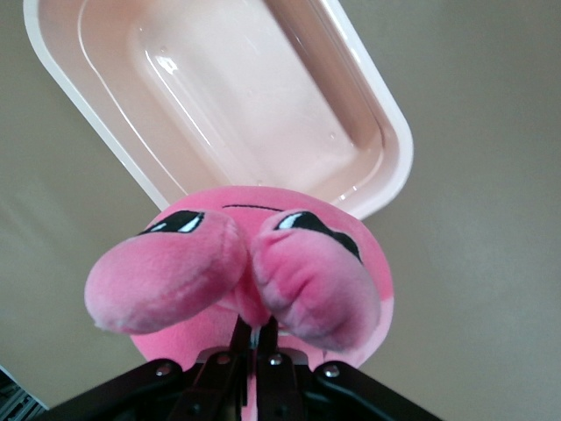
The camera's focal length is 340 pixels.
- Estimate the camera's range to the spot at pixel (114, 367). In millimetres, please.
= 596
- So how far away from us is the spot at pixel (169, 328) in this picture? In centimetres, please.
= 17.1
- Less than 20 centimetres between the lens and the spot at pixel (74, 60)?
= no
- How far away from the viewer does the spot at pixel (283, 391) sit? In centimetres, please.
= 9.5
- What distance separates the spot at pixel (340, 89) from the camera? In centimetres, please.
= 41.6
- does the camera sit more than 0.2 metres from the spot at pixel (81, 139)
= yes
